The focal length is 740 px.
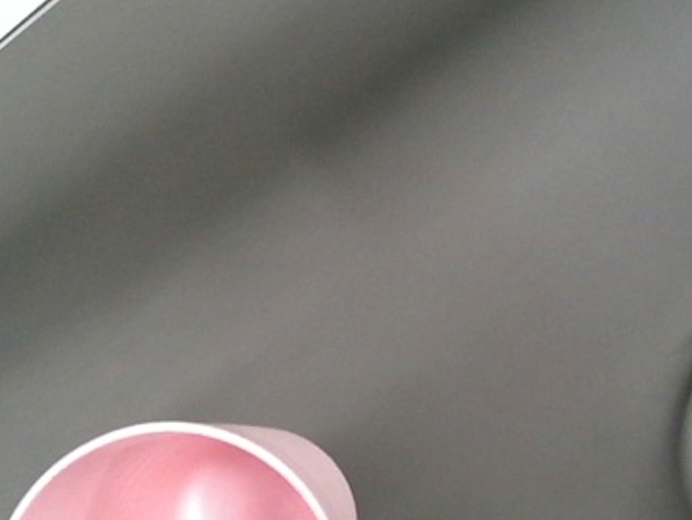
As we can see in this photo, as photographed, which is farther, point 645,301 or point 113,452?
point 645,301

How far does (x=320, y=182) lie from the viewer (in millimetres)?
555

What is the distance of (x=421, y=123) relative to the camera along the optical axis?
1.791 ft

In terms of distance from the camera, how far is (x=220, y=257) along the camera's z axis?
1.855ft

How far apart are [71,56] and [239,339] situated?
23.8cm

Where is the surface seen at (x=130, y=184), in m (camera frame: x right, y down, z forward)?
(-0.160, -0.055, 0.567)

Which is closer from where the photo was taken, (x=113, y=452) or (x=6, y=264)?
(x=113, y=452)

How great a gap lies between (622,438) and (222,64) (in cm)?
41.0

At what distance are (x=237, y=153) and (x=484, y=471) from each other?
1.004 feet

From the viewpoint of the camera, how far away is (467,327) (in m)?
0.555

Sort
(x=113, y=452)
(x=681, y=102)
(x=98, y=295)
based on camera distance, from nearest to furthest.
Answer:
(x=113, y=452), (x=681, y=102), (x=98, y=295)

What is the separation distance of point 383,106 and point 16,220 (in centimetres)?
28.9

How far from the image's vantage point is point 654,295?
542 millimetres

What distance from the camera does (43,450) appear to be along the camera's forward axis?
0.589 meters

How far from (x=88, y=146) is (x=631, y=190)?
40.0cm

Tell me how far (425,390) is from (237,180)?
0.212 metres

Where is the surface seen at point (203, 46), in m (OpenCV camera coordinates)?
(-0.101, -0.151, 0.554)

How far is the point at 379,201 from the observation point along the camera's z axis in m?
0.553

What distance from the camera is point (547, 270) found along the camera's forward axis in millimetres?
547

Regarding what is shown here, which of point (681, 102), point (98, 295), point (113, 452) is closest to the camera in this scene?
point (113, 452)

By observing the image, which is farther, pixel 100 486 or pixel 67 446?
pixel 67 446

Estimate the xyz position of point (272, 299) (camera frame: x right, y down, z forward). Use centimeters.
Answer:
(-5.5, 3.1, 56.5)

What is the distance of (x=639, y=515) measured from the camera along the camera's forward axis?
1.824ft
